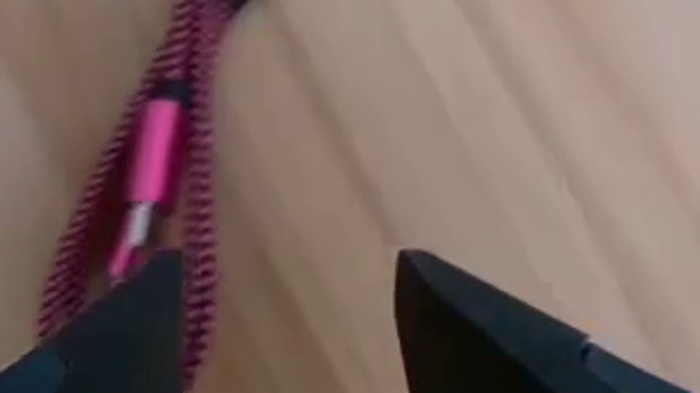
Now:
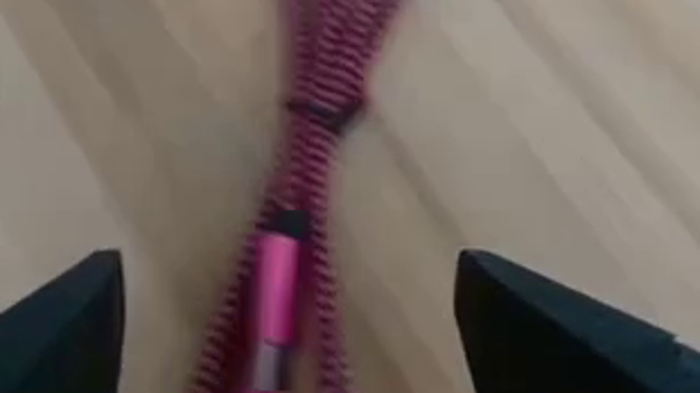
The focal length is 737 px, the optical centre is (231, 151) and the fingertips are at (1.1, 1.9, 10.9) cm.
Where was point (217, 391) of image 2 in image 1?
[89, 238]
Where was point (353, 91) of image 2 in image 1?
out of view
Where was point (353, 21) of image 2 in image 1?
out of view
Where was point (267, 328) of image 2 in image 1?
[141, 188]
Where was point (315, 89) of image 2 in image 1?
out of view
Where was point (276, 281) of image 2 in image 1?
[154, 145]
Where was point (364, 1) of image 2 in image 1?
out of view
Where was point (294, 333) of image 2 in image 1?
[168, 197]
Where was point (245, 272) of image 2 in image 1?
[124, 135]
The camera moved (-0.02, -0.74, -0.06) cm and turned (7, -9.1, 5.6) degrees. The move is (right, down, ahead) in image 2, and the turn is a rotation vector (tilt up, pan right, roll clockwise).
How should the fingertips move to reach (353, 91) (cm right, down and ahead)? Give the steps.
Match in image 1: out of view, so can't triangulate
Depth ≈ 14.2 cm
Right of the camera = (x − centre x) × depth / focal length = (353 − 231) × 14.2 / 737 = 2.4 cm
Down from the camera = (y − centre y) × depth / focal length = (91 − 151) × 14.2 / 737 = -1.2 cm
Offset = (right, down, depth) − fingertips = (2.4, -1.2, 14.2) − (1.1, 1.9, 10.9) = (1.3, -3.1, 3.3) cm
Would closing now pinch that exact spot? no
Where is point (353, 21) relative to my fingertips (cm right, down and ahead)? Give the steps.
Match in image 1: out of view, so can't triangulate
Depth ≈ 14.5 cm
Right of the camera = (x − centre x) × depth / focal length = (353 − 231) × 14.5 / 737 = 2.4 cm
Down from the camera = (y − centre y) × depth / focal length = (21 − 151) × 14.5 / 737 = -2.6 cm
Offset = (right, down, depth) − fingertips = (2.4, -2.6, 14.5) − (1.1, 1.9, 10.9) = (1.3, -4.5, 3.6) cm
Would closing now pinch that exact spot? no
